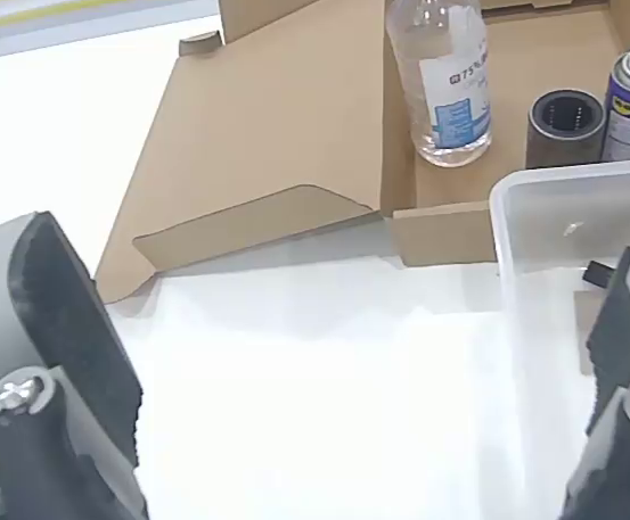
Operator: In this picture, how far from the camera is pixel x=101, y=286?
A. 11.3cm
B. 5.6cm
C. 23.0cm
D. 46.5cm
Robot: D.
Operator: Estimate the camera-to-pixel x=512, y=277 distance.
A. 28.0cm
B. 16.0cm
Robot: A.
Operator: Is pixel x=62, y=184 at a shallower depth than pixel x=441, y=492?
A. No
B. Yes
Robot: A.
